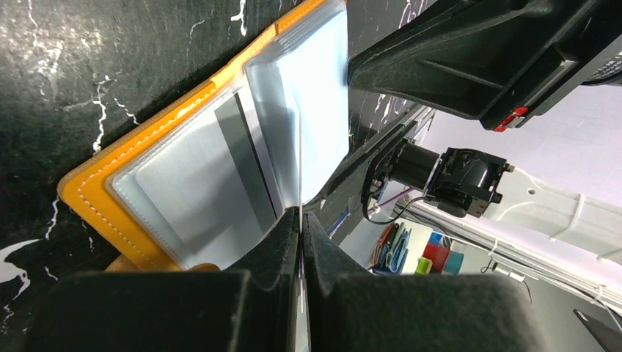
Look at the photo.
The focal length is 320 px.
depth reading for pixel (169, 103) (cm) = 10.6
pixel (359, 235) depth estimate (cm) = 52.5
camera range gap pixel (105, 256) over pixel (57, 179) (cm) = 2.4
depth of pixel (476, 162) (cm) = 41.9
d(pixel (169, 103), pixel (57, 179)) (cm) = 4.0
